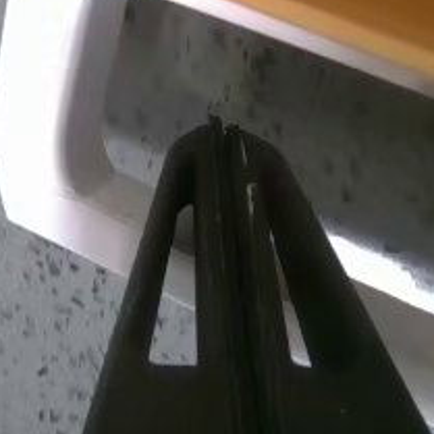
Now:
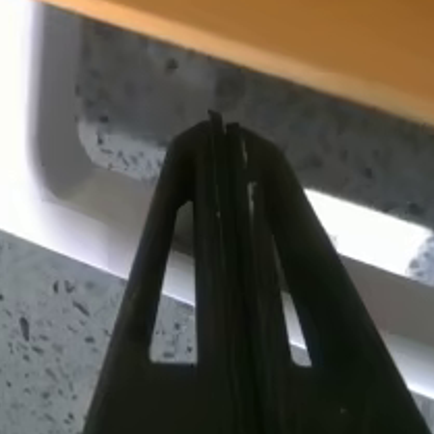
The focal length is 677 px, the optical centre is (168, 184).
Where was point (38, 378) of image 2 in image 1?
out of view
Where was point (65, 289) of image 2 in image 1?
[49, 418]
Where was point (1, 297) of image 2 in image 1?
out of view
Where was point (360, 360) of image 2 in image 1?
on the gripper
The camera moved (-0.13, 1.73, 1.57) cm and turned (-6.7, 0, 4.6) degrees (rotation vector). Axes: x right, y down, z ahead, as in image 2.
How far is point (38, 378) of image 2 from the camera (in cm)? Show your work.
In image 1: out of view, so can't triangulate
Depth ~ 19.2 cm
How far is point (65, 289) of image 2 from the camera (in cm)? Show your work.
In image 1: (49, 418)
Lens distortion: small
Corrected for the turn = (49, 418) rotated by (6.7, 0, -4.6) degrees = (68, 341)
Shift in y = 341 - 289 = 52 px
Pixels from centre = 341 - 184 = 157 px
Depth = (focal length * move down - pixels from centre * move ahead) / shift = (677 * 1.73 - 157 * 1.57) / 52 = (1171.21 - 246.49) / 52 = 924.72 / 52 = 17.8 cm
